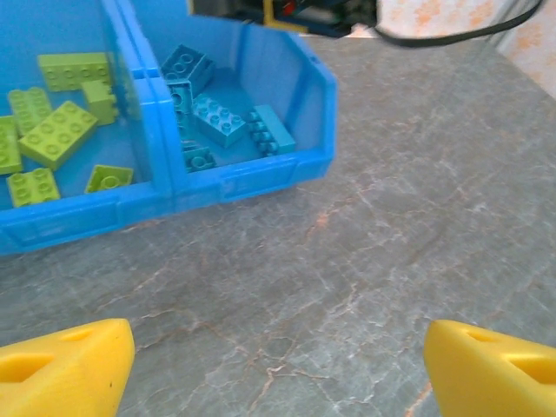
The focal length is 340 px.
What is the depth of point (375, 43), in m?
0.60
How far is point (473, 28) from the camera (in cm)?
71.2
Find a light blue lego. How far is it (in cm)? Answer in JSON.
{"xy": [274, 141], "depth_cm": 34.8}
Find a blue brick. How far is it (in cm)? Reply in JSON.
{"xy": [186, 64], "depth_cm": 38.4}
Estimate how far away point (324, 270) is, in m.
0.31
